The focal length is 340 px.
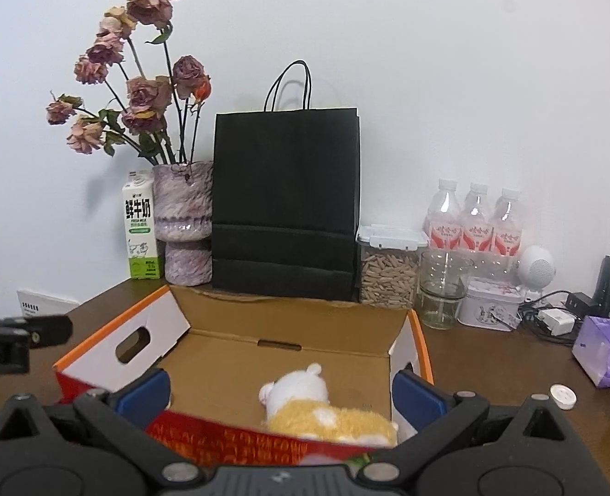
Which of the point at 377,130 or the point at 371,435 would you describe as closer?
the point at 371,435

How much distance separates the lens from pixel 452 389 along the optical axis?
1.136 feet

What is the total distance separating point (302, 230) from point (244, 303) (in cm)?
17.9

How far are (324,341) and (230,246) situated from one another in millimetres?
265

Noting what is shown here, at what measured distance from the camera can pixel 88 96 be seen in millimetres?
726

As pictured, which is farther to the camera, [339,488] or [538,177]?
[538,177]

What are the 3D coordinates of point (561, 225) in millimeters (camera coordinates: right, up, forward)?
(514, 64, 547)

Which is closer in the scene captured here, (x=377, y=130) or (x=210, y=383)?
(x=210, y=383)

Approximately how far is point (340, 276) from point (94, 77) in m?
0.587

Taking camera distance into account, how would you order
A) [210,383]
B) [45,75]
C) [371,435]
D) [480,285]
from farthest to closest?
[45,75]
[480,285]
[210,383]
[371,435]

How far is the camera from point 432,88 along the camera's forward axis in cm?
55.8

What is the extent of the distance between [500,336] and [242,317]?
0.401m

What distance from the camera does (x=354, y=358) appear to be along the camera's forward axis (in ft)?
1.347

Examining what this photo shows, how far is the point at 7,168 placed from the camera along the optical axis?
2.857 ft

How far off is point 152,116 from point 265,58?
0.267 meters

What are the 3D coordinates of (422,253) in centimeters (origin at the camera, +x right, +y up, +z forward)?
(19.2, -0.5, 53.8)

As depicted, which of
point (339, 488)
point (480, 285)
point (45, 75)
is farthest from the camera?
point (45, 75)

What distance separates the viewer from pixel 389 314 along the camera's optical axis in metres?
0.400

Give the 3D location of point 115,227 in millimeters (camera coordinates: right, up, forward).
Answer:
(-489, 64, 796)

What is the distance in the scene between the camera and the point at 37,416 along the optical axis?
5.7cm

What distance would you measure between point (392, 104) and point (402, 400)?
0.583 meters

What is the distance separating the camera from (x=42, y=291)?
0.949m

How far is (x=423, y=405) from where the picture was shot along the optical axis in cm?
10.2
